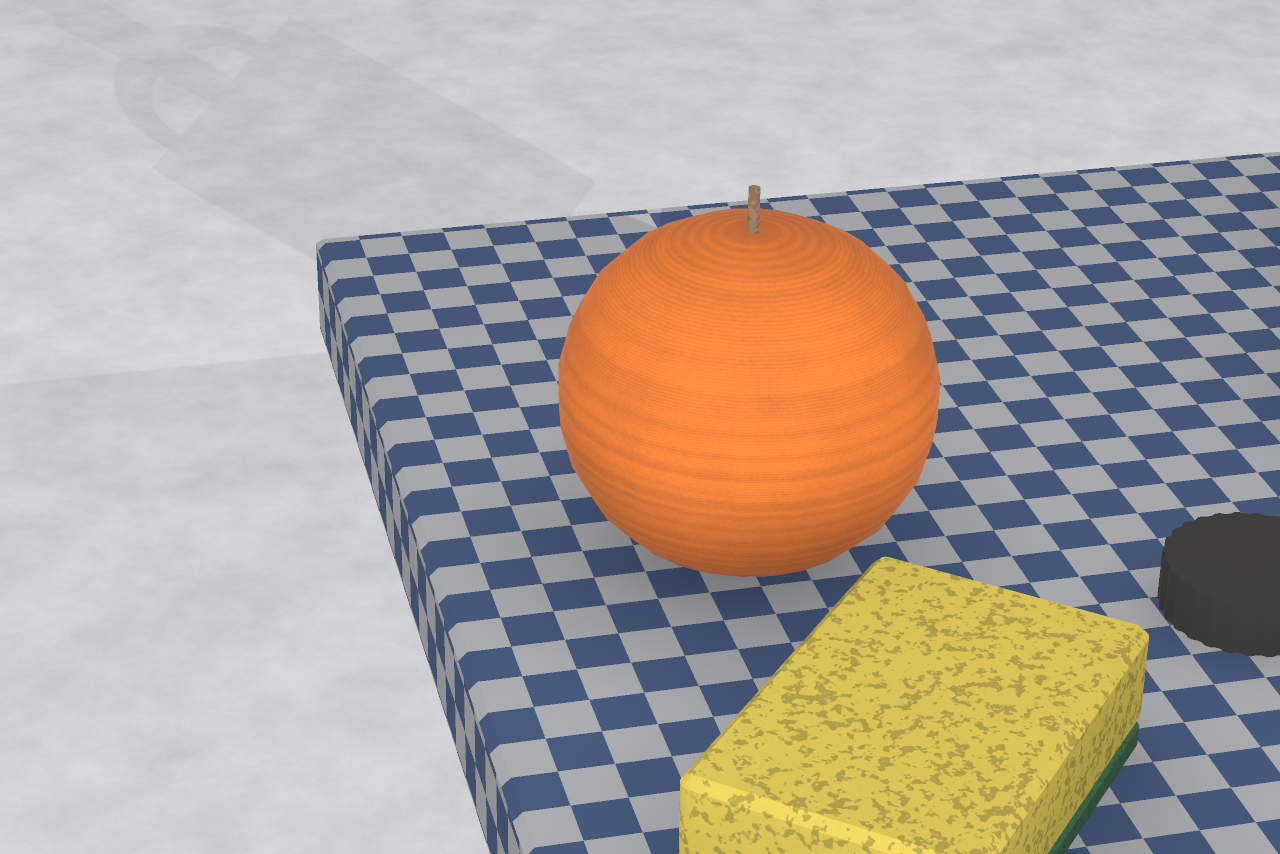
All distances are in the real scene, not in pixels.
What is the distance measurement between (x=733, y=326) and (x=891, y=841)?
129 millimetres

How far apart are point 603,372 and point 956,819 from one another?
138mm

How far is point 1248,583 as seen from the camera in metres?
0.608

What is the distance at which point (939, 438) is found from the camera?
688 millimetres

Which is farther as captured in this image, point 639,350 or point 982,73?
point 982,73

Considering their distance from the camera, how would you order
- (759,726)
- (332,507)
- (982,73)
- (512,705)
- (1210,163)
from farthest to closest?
(982,73) > (332,507) > (1210,163) > (512,705) > (759,726)

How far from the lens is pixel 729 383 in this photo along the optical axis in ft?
1.923

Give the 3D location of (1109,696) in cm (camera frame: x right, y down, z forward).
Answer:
(8.9, 5.1, 54.6)

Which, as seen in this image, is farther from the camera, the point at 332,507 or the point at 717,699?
the point at 332,507

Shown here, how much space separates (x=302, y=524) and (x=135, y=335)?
343mm

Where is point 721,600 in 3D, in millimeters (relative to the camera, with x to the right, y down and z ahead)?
(18, 38, 623)

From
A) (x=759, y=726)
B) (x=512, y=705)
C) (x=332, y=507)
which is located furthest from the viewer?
(x=332, y=507)

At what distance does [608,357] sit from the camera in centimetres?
60.0

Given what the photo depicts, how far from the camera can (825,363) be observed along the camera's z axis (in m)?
0.588

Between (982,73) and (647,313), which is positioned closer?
(647,313)

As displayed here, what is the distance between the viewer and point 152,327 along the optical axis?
2.354 metres

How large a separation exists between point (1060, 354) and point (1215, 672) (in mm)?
146

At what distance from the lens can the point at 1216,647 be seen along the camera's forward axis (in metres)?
0.609

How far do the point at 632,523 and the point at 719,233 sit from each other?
6.4 cm

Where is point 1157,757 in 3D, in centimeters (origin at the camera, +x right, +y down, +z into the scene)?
(10.3, 6.6, 57.3)

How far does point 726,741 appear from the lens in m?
0.527

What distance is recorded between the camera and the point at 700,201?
101.81 inches

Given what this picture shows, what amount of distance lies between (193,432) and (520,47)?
846mm
